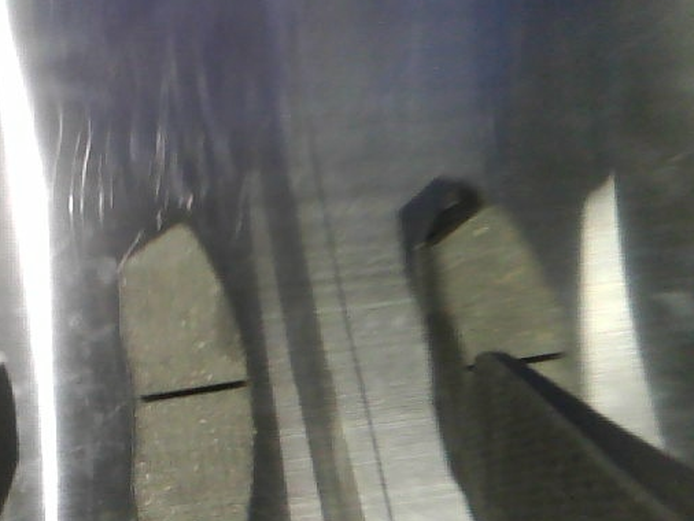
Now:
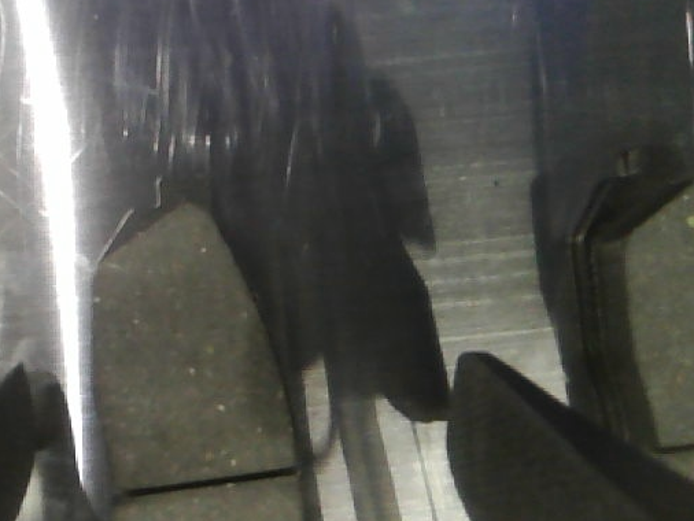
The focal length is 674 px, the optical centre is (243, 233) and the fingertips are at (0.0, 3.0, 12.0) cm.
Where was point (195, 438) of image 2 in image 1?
[186, 363]
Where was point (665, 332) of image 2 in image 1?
[466, 297]
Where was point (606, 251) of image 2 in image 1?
[435, 251]
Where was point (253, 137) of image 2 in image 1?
[218, 186]
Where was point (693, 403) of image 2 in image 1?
[485, 339]
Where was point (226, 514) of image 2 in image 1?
[206, 408]
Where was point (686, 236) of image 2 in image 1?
[475, 241]
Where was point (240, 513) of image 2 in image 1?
[214, 407]
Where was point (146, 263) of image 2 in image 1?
[153, 261]
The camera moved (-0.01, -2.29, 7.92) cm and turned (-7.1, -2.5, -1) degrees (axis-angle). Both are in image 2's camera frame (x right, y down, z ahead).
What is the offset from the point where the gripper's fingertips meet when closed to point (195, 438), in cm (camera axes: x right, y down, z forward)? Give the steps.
In image 1: (186, 363)
Lens distortion: small
Without the rotation = (186, 363) rotated by (7.1, 2.5, 1) degrees = (215, 277)
Shift in y = 277 − 438 = -161 px
Pixels from centre = 277 − 233 = 44 px
Depth = (focal length × move down − pixels from centre × move ahead) ÷ shift = (674 × (-2.29) − 44 × 7.92) ÷ (-161) = (-1543.46 − 348.48) ÷ (-161) = -1891.94 ÷ (-161) = 11.8 cm
Right of the camera = (x − centre x) × depth ÷ focal length = (195 − 243) × 11.8 ÷ 674 = -0.8 cm
Down from the camera = (y − centre y) × depth ÷ focal length = (438 − 233) × 11.8 ÷ 674 = 3.6 cm
Offset = (right, down, depth) − fingertips = (-0.8, 3.6, 11.8) − (0.0, 3.0, 12.0) = (-0.8, 0.6, -0.2) cm
Between the fingers? yes
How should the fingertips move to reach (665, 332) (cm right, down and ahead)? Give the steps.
In image 1: (466, 297)
Lens distortion: small
Without the rotation = (466, 297) rotated by (7.1, 2.5, 1) degrees = (498, 218)
Shift in x = 498 − 665 = -167 px
Pixels from centre = 498 − 243 = 255 px
Depth = (focal length × move right − pixels from centre × move ahead) ÷ shift = (674 × (-0.01) − 255 × 7.92) ÷ (-167) = (-6.74 − 2019.6) ÷ (-167) = -2026.34 ÷ (-167) = 12.1 cm
Right of the camera = (x − centre x) × depth ÷ focal length = (665 − 243) × 12.1 ÷ 674 = 7.6 cm
Down from the camera = (y − centre y) × depth ÷ focal length = (332 − 233) × 12.1 ÷ 674 = 1.8 cm
Offset = (right, down, depth) − fingertips = (7.6, 1.8, 12.1) − (0.0, 3.0, 12.0) = (7.6, -1.2, 0.1) cm
Between the fingers? no
